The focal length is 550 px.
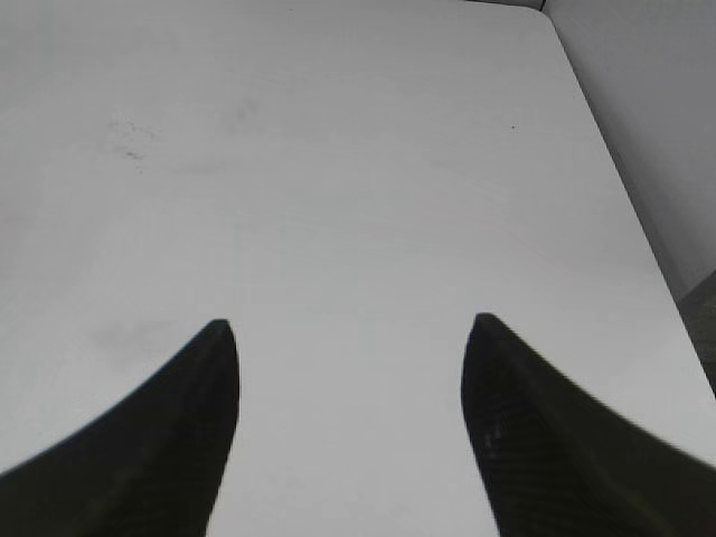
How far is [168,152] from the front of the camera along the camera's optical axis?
43.5 cm

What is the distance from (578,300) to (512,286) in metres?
0.048

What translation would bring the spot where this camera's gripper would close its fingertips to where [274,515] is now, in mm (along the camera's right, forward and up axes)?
(-44, 167, -114)

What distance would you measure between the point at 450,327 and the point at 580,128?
26.1 centimetres

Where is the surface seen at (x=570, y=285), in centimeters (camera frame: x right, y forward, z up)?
(15.2, 40.0, -2.7)

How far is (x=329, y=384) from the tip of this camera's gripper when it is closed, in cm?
22.1

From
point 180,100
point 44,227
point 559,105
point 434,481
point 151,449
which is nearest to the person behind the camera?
point 151,449

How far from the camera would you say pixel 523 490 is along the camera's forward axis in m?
0.090

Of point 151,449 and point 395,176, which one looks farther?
point 395,176

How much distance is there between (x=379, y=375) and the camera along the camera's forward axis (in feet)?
1.120

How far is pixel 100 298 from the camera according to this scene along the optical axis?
1.154 ft

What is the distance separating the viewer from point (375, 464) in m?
0.309

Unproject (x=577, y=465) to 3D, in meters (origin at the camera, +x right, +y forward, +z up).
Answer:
(0.027, 0.069, -0.027)

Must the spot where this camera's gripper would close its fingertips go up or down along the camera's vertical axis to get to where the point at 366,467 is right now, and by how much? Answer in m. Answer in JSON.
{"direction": "down", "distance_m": 0.097}

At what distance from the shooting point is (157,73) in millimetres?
493

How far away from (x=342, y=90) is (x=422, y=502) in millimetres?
356

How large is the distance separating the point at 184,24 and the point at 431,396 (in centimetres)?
43.1

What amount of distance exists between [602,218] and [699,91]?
0.416 ft

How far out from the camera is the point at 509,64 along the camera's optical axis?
56.4 centimetres

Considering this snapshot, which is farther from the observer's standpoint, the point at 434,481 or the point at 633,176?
the point at 633,176

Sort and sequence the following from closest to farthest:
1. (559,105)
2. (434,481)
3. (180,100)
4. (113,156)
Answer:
(434,481), (113,156), (180,100), (559,105)

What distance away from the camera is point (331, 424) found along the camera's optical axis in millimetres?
319

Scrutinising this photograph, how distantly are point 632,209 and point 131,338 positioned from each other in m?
0.390

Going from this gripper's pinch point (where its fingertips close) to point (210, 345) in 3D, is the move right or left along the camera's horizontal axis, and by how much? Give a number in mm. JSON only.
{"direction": "left", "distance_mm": 27}

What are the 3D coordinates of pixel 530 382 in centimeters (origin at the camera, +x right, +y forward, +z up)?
(2.8, 9.1, -2.2)

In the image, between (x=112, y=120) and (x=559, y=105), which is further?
(x=559, y=105)

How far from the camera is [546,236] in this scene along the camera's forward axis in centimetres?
42.7
